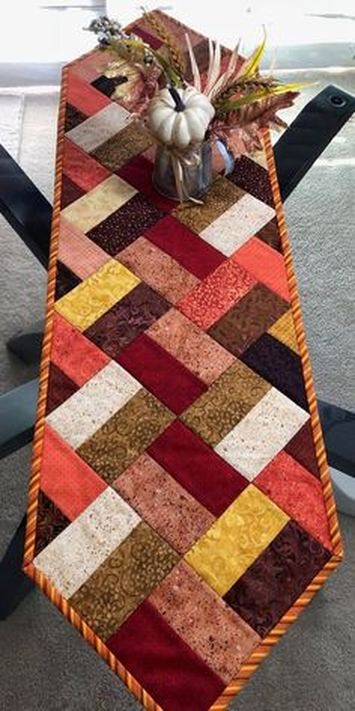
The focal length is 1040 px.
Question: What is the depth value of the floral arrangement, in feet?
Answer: 5.8 ft

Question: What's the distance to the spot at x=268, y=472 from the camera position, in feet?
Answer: 5.3 ft

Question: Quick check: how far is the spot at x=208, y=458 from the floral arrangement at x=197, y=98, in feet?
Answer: 2.0 ft

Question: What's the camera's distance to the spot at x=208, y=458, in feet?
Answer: 5.4 ft

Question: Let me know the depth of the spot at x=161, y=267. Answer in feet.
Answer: 6.0 ft

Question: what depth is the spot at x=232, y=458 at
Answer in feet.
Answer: 5.4 ft

